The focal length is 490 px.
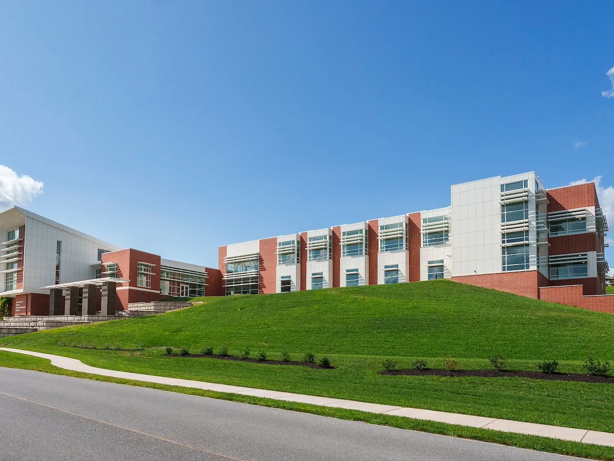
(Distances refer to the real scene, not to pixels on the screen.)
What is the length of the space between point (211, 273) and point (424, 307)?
138 ft

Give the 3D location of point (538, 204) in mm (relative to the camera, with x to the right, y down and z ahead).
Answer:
(21544, -2393, 48463)

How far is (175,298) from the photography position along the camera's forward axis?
2357 inches

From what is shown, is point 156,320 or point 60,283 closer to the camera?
point 156,320

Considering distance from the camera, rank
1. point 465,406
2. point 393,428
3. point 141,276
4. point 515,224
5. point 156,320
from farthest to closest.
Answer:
point 141,276 → point 515,224 → point 156,320 → point 465,406 → point 393,428

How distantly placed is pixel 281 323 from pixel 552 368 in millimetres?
19035

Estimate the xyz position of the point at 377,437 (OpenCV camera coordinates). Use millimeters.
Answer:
(1209, 3642, 8762)

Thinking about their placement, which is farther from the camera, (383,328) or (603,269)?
(603,269)

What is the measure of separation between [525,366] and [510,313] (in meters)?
14.6

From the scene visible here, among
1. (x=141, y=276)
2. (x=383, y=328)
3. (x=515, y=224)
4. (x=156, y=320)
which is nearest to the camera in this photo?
(x=383, y=328)

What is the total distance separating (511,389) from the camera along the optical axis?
14015mm

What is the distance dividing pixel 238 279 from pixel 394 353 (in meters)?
46.9

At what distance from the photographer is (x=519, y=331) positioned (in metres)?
26.9

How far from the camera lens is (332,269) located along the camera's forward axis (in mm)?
61730

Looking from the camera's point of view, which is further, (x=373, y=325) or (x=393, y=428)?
(x=373, y=325)

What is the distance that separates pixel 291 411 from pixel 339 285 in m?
49.9

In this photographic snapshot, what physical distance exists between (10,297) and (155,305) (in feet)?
78.8

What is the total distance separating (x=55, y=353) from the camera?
26.1 meters

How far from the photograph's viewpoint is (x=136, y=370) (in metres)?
18.3

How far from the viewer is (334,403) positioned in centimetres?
1198

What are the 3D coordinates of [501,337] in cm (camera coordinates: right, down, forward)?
(979, 544, 2600)

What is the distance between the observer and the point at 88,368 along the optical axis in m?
19.3

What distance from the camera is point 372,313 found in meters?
32.2
